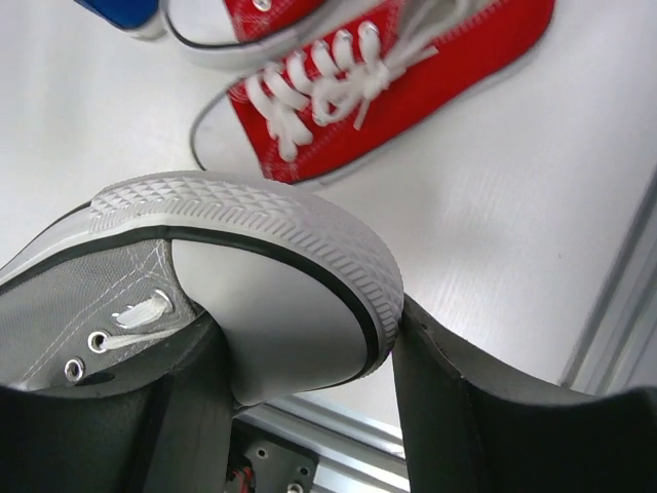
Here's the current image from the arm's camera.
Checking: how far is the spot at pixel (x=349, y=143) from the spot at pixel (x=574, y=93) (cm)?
14.9 centimeters

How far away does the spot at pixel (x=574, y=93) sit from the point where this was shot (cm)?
25.7 centimeters

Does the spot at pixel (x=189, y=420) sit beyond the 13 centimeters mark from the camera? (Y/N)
N

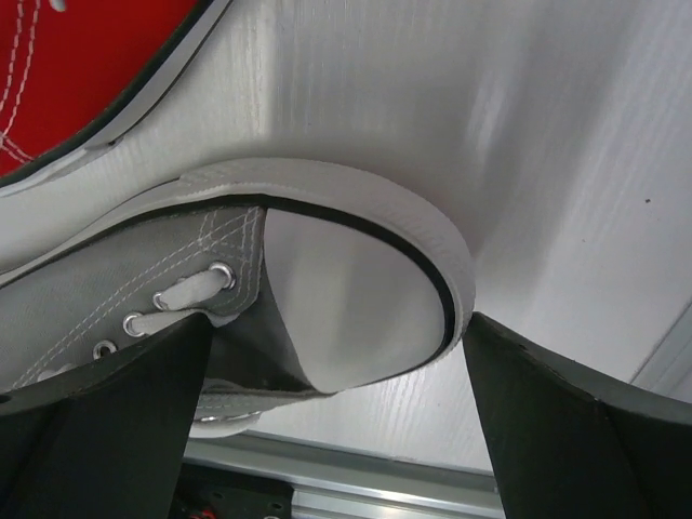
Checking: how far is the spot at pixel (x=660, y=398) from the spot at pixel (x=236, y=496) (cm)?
27.6 centimeters

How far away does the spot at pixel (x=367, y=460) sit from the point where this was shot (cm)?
26.0 centimeters

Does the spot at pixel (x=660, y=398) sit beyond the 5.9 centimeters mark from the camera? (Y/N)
Y

